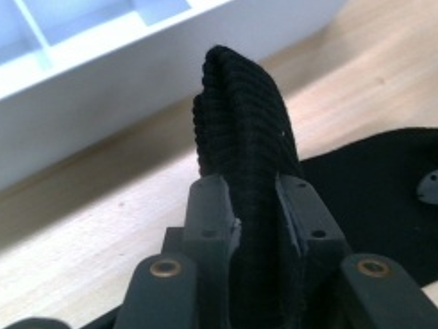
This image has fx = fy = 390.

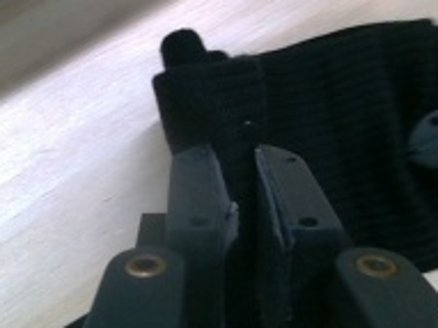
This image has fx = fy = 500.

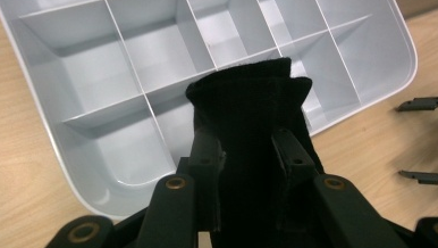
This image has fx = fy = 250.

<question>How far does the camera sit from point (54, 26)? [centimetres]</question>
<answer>19.7 cm</answer>
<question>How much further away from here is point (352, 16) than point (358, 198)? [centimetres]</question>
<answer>21.1 cm</answer>
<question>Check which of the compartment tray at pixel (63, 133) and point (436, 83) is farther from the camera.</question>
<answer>point (436, 83)</answer>
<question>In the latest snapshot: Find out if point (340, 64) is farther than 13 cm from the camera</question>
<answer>yes</answer>
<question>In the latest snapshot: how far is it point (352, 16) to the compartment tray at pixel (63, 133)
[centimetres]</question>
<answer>30.2 cm</answer>
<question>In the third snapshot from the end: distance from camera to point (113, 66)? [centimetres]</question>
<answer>13.7 cm</answer>
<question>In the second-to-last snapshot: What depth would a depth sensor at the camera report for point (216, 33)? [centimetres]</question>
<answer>16.9 cm</answer>
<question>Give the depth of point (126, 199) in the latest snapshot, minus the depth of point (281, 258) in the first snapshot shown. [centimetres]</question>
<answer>10.0 cm</answer>
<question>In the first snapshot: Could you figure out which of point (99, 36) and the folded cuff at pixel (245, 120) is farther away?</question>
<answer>point (99, 36)</answer>
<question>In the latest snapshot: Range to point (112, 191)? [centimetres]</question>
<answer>19.9 cm</answer>
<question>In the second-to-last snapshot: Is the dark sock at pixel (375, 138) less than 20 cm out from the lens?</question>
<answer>yes</answer>
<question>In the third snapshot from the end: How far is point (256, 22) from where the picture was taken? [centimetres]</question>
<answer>17.5 cm</answer>
